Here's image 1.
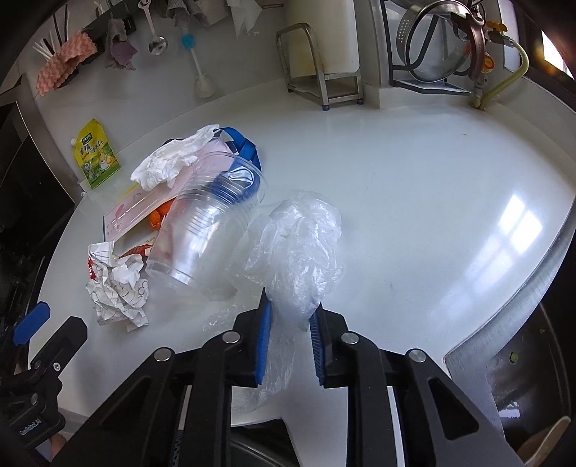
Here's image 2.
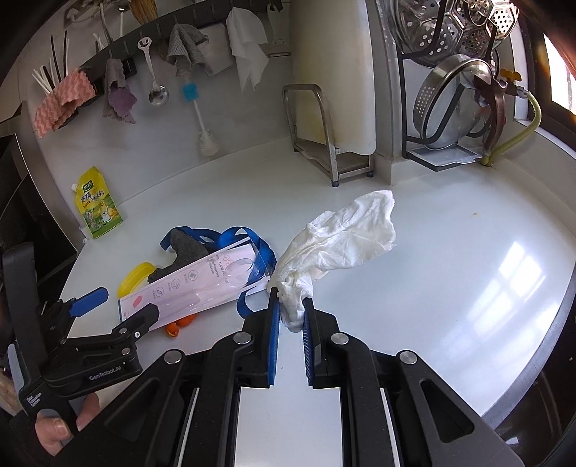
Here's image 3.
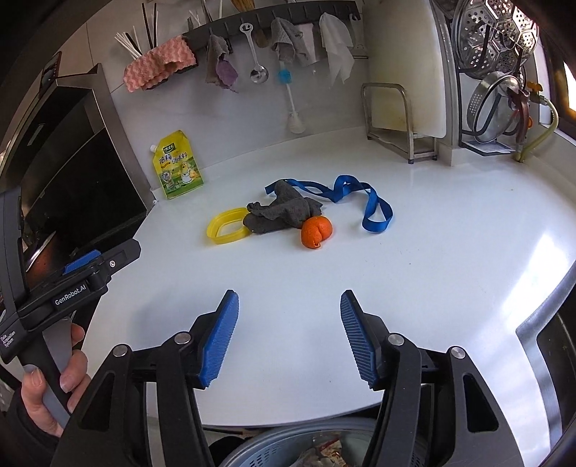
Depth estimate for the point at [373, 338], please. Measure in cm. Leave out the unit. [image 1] 11.1
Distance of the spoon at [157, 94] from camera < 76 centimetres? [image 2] yep
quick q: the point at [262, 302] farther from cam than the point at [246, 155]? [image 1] nope
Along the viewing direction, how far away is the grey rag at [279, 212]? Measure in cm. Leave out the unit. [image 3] 28.6
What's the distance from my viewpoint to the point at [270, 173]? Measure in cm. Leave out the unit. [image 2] 43.7
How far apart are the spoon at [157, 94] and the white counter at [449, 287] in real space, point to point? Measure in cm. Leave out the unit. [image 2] 56.8
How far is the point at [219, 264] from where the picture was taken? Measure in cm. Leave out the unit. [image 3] 29.3
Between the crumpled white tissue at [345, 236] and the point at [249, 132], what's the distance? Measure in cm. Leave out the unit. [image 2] 45.2
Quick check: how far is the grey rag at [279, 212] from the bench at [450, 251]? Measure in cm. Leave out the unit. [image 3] 22.1
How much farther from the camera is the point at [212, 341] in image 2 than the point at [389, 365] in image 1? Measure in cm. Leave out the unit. 12.7
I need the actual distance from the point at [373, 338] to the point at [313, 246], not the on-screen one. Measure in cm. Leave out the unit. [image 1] 6.3
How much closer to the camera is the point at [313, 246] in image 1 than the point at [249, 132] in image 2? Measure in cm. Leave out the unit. 34.8
